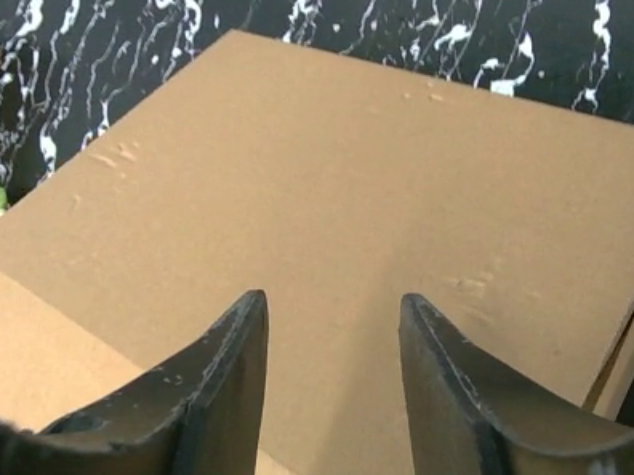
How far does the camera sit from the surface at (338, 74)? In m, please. 0.313 m
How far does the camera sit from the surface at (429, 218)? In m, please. 0.241 m
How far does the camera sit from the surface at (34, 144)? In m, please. 0.525 m
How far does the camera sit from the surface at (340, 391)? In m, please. 0.203 m
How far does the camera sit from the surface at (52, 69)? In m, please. 0.535 m
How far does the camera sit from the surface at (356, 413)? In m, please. 0.197 m
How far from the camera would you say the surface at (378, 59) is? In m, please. 0.377 m
